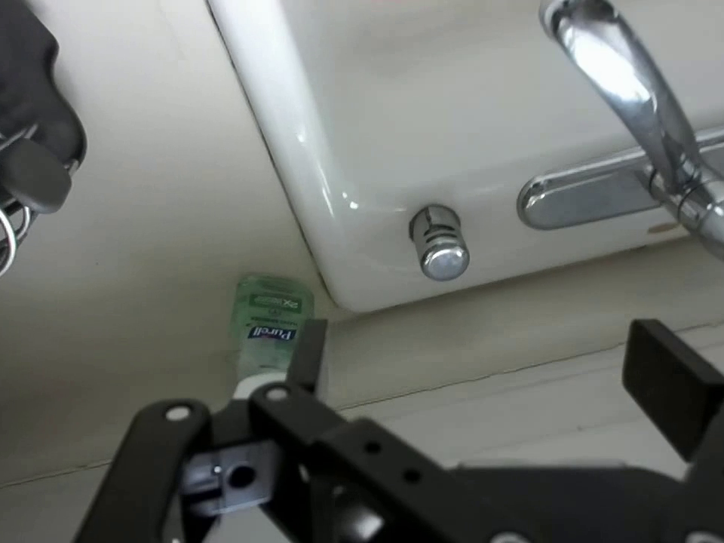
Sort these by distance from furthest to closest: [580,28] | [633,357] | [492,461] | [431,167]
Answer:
[431,167], [492,461], [580,28], [633,357]

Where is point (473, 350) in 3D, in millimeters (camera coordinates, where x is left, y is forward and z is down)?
(-102, 502, 72)

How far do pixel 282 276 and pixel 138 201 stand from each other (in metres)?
0.138

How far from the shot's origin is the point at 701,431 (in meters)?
0.123

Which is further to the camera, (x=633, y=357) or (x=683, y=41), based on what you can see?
(x=683, y=41)

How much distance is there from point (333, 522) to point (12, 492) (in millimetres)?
573

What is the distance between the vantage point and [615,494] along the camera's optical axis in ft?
0.288

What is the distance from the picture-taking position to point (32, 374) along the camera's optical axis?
1.889 feet

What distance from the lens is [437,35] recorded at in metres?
0.397

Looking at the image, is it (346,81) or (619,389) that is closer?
(346,81)

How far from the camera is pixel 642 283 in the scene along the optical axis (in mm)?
504

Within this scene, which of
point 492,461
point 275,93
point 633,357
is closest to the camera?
point 633,357

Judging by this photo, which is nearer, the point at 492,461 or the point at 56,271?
the point at 492,461

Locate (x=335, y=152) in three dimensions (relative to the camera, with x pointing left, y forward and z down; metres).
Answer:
(0.020, 0.439, -0.094)

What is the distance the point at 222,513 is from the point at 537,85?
0.399 metres

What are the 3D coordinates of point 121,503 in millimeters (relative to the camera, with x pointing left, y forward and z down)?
(37, 86, 36)

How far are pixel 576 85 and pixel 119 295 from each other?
1.425 ft

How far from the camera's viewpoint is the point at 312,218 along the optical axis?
46.9cm

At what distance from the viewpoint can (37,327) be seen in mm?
537

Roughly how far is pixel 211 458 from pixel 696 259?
0.524m

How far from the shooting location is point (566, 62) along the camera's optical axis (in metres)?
0.414

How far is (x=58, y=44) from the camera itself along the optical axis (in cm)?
37.9

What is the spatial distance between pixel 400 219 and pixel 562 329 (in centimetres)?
17.7
